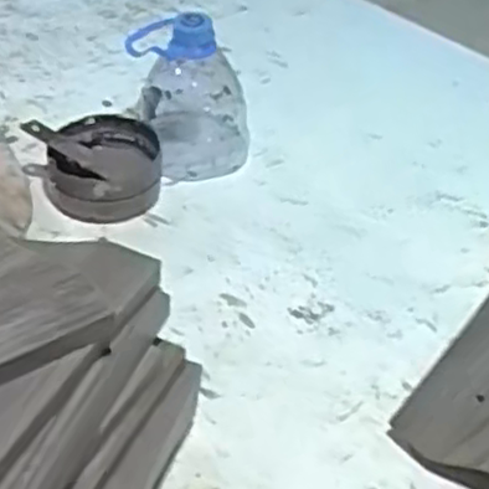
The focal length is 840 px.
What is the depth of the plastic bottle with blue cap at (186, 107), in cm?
68.8
